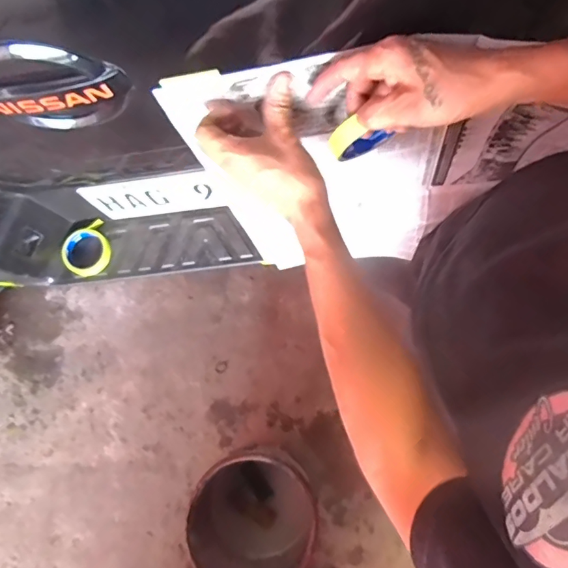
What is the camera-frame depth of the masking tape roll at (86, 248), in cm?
92.4
